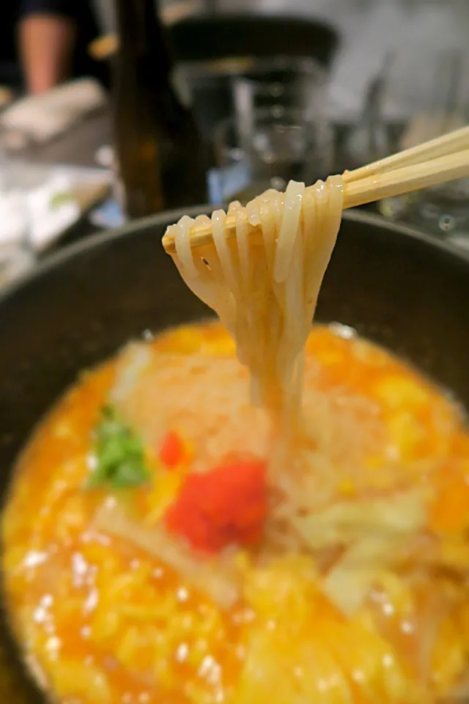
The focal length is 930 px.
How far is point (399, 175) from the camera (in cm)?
30.9
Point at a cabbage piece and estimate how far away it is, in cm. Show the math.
Pixel: (363, 540)
Edge pixels: (322, 592), (412, 490)
Size in the image = sqrt((412 - 322)^2 + (592 - 490)^2) = 136 px
Actual size ≈ 5.8 cm
Distance = focal length * actual size / size in the image = 930 * 5.8 / 136 = 39.7 cm
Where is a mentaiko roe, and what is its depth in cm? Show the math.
Pixel: (221, 507)
Edge pixels: (173, 533), (266, 480)
Size in the image = sqrt((266 - 173)^2 + (533 - 480)^2) = 107 px
Actual size ≈ 4.5 cm
Distance = focal length * actual size / size in the image = 930 * 4.5 / 107 = 39.1 cm
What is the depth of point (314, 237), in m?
0.330
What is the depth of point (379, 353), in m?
0.496
